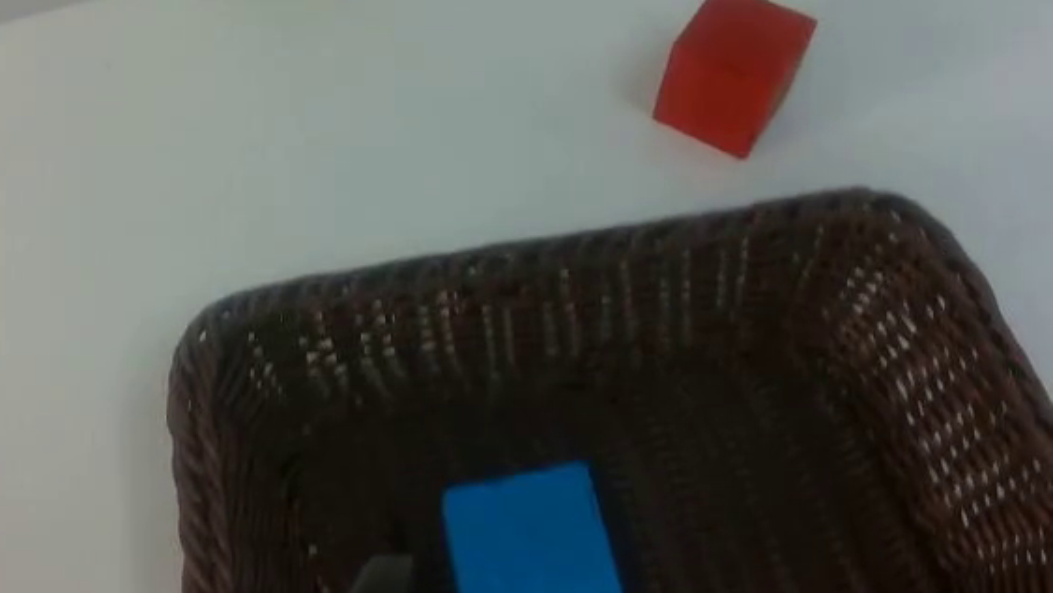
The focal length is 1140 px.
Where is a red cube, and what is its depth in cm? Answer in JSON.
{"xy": [739, 53], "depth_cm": 50.0}
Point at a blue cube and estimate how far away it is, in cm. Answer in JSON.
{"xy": [526, 537], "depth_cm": 36.3}
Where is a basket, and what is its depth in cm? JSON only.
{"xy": [793, 388], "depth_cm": 45.8}
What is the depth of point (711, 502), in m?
0.430
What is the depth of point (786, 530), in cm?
42.5
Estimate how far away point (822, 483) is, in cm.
43.6
